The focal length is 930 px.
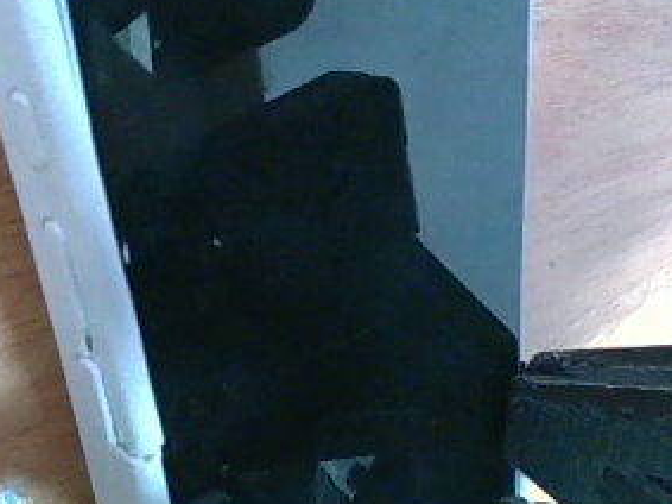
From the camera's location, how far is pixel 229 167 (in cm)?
9.3

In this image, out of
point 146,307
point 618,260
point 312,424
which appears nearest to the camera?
point 146,307

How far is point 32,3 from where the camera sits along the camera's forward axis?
0.239 ft

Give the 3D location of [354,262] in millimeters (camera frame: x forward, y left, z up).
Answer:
(112, -2, -1)

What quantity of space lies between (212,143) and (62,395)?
34 millimetres

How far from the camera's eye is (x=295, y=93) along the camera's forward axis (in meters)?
0.098

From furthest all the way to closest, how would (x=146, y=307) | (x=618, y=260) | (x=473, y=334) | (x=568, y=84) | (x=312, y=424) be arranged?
(x=618, y=260) > (x=568, y=84) > (x=473, y=334) > (x=312, y=424) > (x=146, y=307)

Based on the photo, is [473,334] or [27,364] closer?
[27,364]

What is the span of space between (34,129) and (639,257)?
0.518 ft

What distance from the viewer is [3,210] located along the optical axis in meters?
0.091

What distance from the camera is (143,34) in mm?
81

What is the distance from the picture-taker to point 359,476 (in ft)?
0.400

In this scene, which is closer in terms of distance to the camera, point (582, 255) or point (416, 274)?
point (416, 274)

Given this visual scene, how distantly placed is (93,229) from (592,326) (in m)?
0.136

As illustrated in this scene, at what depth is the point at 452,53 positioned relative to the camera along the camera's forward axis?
0.117 meters

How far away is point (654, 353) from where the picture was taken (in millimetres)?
140

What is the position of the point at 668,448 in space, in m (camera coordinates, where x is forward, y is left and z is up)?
(0.126, -0.043, -0.025)

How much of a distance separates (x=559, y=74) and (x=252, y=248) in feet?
0.296

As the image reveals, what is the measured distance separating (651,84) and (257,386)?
127 mm

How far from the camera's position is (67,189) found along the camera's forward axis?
80 mm

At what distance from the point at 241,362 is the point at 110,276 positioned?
0.021 meters

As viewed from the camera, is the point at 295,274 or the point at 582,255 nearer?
the point at 295,274

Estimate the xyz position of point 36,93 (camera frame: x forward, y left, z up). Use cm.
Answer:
(7.7, 2.5, 1.3)
